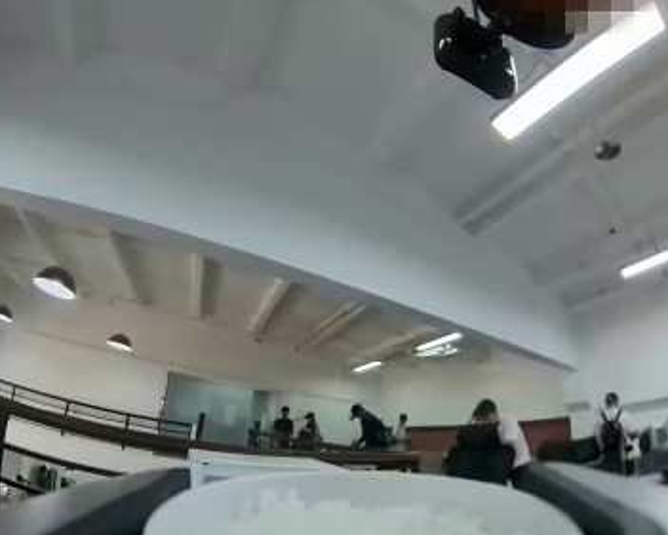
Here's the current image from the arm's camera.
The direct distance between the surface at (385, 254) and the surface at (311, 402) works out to 5.65 m.
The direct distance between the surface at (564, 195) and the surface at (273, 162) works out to 3.33 m.
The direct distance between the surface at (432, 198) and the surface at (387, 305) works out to 1.71 m.
